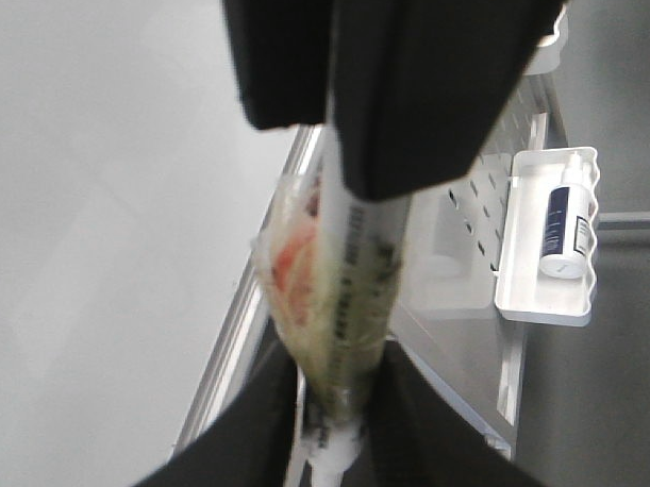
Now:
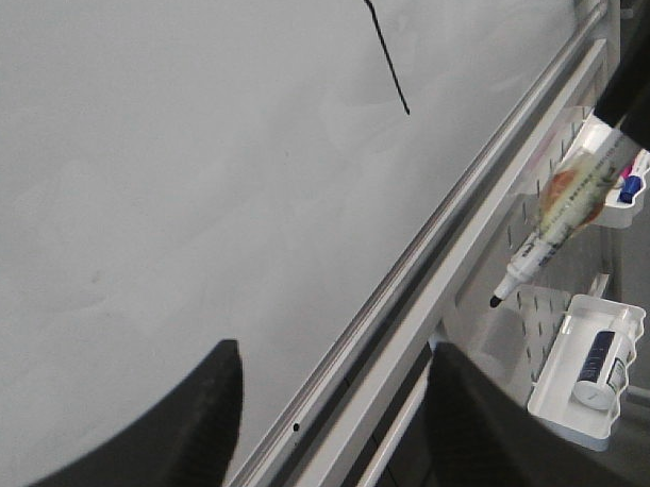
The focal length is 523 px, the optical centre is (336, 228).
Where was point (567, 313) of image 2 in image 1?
[512, 176]
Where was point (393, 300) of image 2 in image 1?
[259, 321]
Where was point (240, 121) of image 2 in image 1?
out of view
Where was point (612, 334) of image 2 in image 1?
[566, 190]
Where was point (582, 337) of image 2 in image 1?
[535, 199]
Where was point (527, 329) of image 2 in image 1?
[471, 223]
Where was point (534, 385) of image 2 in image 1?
[496, 274]
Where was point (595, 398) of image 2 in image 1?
[564, 269]
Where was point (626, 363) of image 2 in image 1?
[588, 217]
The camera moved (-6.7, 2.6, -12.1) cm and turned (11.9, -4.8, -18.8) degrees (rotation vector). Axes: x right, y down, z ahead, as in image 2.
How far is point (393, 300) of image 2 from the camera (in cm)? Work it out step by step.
Match in image 1: (259, 321)
Lens distortion: small
With the camera's turn undone = (259, 321) rotated by (-11.9, 4.8, 18.8) degrees = (255, 411)
Shift in x = 255 - 393 = -138 px
Pixels from centre = 255 - 336 = -81 px
Depth = (focal length × move right - pixels from centre × move ahead) / shift = (523 × (-6.7) - (-81) × (-12.1)) / (-138) = (-3504.1 - 980.1) / (-138) = -4484.2 / (-138) = 32.5 cm
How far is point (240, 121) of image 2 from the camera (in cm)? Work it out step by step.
Match in image 1: out of view, so can't triangulate
Depth ≈ 21.3 cm
